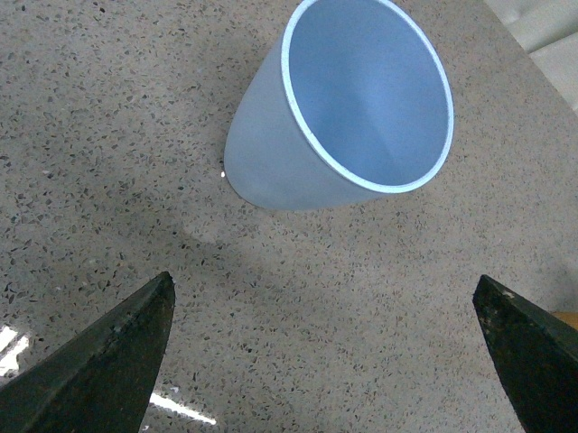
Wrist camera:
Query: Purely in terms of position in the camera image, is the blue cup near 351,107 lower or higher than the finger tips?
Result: higher
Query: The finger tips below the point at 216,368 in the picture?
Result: no
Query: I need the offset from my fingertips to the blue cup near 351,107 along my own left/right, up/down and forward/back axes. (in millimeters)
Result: right by 22, up by 25, forward by 111
